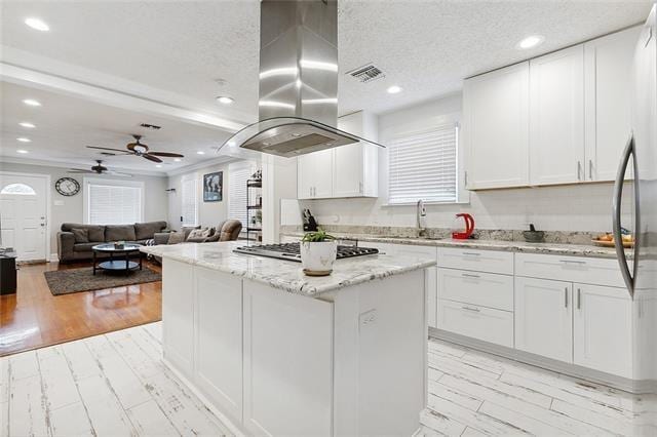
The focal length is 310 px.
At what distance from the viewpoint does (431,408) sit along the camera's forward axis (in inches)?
74.9

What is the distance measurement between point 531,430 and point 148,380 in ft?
8.14

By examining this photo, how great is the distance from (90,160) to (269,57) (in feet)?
25.8

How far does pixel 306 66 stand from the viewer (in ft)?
5.86

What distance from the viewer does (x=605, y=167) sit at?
91.8 inches

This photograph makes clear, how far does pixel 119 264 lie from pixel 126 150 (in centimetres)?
232

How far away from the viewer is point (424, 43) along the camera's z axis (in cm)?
244

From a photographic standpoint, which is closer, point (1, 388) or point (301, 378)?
point (301, 378)

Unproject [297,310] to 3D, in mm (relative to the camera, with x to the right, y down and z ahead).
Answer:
(-134, 392, 1310)

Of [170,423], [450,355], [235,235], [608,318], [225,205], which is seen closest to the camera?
[170,423]

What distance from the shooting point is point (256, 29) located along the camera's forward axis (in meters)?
2.29

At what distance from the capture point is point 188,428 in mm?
1715

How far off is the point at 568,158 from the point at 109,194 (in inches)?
404

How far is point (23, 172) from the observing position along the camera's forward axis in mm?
7246

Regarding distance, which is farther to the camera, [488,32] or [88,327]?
[88,327]

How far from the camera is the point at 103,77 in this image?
3.03 metres

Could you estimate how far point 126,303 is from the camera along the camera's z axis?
4.05 meters

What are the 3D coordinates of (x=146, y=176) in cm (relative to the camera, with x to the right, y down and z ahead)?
(-553, -126, 930)

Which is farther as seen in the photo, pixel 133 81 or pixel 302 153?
pixel 133 81

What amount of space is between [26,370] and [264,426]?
215cm

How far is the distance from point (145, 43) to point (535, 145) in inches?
132

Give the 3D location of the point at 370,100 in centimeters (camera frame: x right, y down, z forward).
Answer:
(49, -138, 358)

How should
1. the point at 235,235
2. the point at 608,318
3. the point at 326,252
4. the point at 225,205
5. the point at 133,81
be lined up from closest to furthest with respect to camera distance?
the point at 326,252 < the point at 608,318 < the point at 133,81 < the point at 235,235 < the point at 225,205
